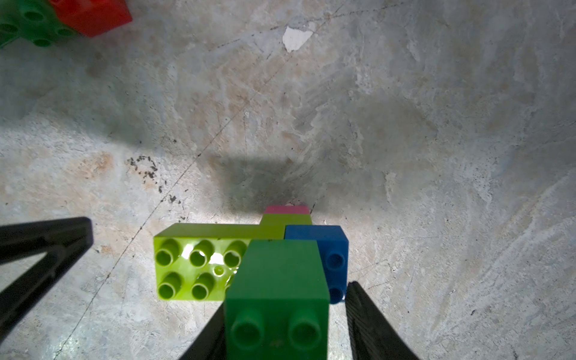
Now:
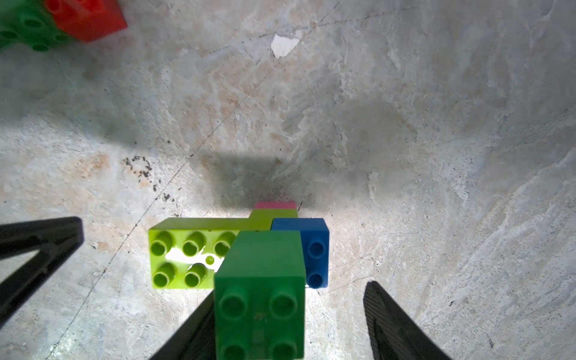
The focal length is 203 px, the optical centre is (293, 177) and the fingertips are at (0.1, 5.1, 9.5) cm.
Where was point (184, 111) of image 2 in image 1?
[191, 108]
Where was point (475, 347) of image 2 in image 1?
[497, 359]
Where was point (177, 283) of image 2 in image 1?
[184, 295]
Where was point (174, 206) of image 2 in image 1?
[180, 209]
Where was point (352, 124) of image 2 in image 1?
[367, 121]
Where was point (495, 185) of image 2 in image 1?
[521, 186]
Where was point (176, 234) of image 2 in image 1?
[182, 242]
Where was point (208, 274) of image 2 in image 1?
[217, 285]
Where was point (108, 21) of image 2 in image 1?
[112, 14]
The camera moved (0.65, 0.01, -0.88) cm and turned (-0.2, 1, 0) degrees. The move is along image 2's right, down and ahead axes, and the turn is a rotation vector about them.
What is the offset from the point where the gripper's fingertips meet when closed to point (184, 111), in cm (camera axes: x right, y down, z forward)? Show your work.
In image 1: (191, 108)
Lens distortion: small
Corrected for the turn = (191, 108) rotated by (0.2, -1, 0) degrees = (186, 107)
Shift in y = 107 - 111 = -4 px, too small to triangulate
Depth ≈ 15.0 cm
Right of the camera ≈ -8.1 cm
Down from the camera ≈ -4.6 cm
Offset = (right, down, depth) - fingertips = (-8.1, -4.6, 15.0) - (0.1, 5.1, 9.5) = (-8.2, -9.7, 5.5) cm
Between the fingers? no
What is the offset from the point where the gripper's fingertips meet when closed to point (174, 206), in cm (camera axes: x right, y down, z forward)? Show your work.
In image 1: (180, 209)
Lens distortion: small
Corrected for the turn = (180, 209) rotated by (0.2, -1, 0) degrees = (175, 209)
Shift in y = 209 - 206 = 3 px, too small to triangulate
Depth ≈ 15.8 cm
Right of the camera ≈ -9.3 cm
Down from the camera ≈ 2.1 cm
Offset = (right, down, depth) - fingertips = (-9.3, 2.1, 15.8) - (0.1, 5.1, 9.5) = (-9.4, -3.0, 6.3) cm
Between the fingers? no
